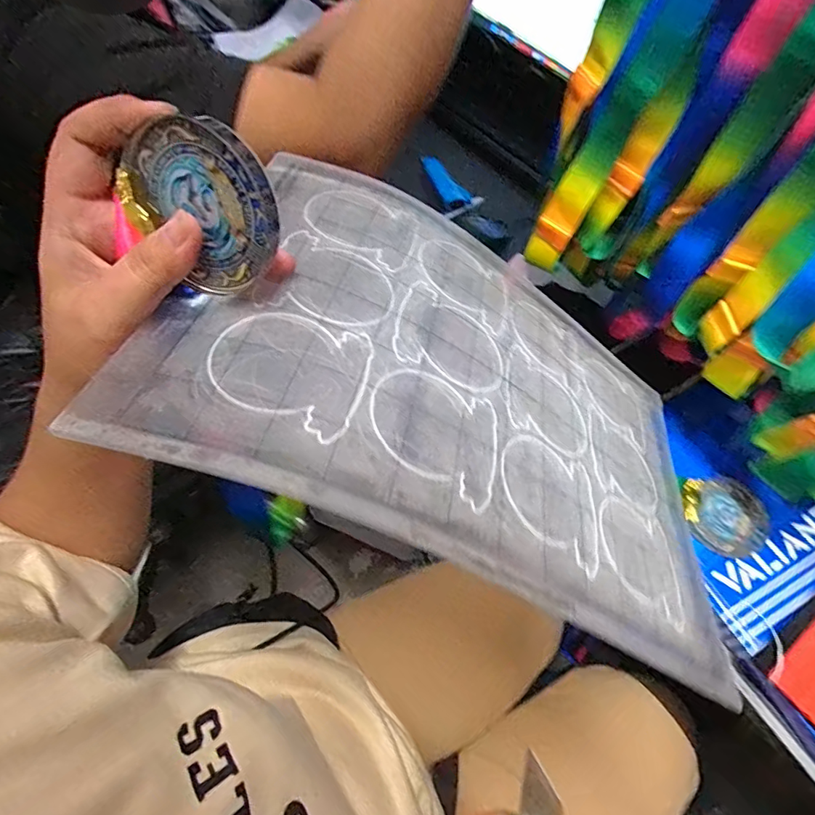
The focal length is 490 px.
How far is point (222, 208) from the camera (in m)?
0.192
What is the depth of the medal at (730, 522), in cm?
41.5
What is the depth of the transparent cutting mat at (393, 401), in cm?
27.4
